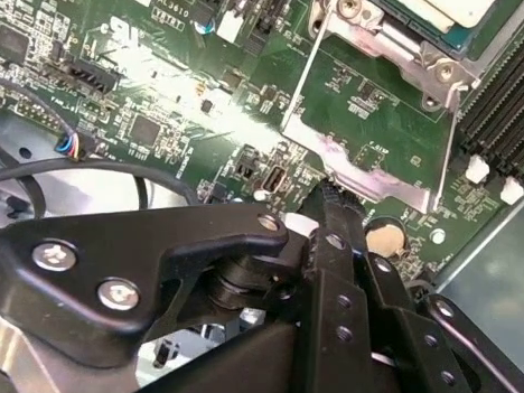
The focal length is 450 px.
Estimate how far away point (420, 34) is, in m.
0.169
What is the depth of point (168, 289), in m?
0.095
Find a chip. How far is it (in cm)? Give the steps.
Position in the image: (143, 130)
Edge pixels: (132, 126), (157, 137)
Apparent span = √((157 − 132)² + (137 − 126)²) = 27 px
Actual span ≈ 1.2 cm
Depth = focal length × actual span / apparent span = 450 × 1.2 / 27 = 20.0 cm
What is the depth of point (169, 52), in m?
0.176
